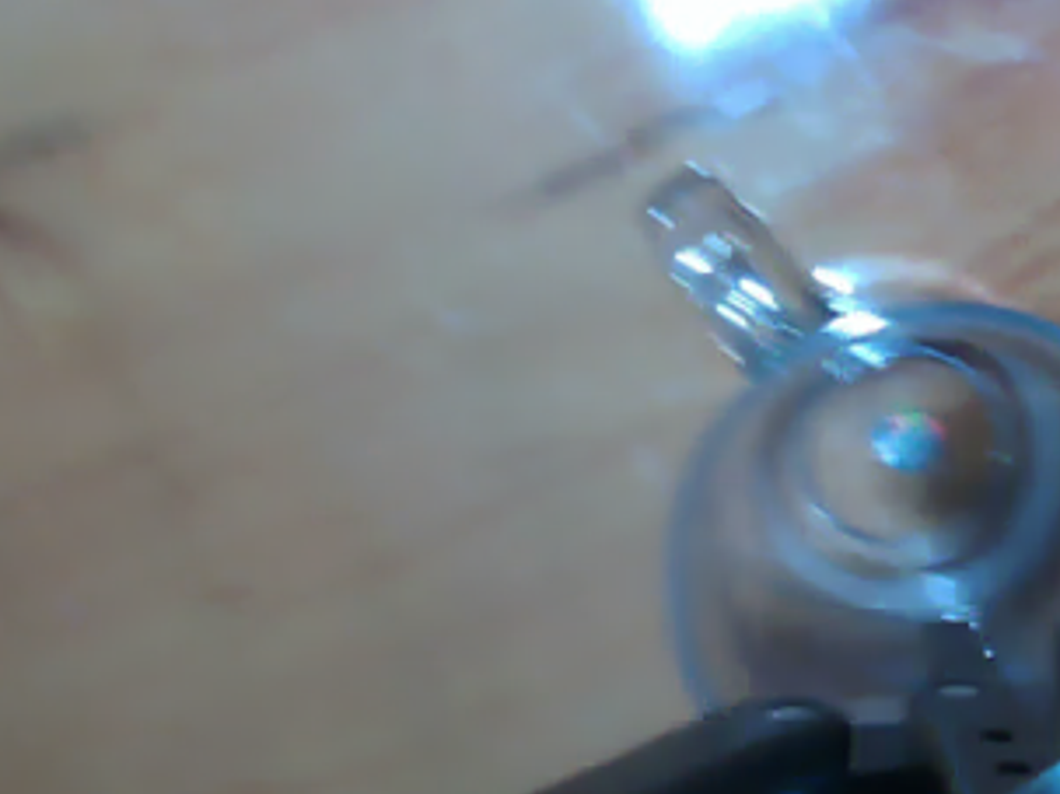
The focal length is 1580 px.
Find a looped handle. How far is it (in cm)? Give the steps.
Pixel: (750, 288)
Edges: (666, 185), (793, 344)
Apparent span = sqrt((793 - 666)^2 + (344 - 185)^2) = 203 px
Real span: about 5.0 cm
Depth = focal length * real span / apparent span = 1580 * 5.0 / 203 = 38.9 cm
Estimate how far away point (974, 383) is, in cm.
38.6
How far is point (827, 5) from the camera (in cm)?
38.1
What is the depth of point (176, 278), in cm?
39.6
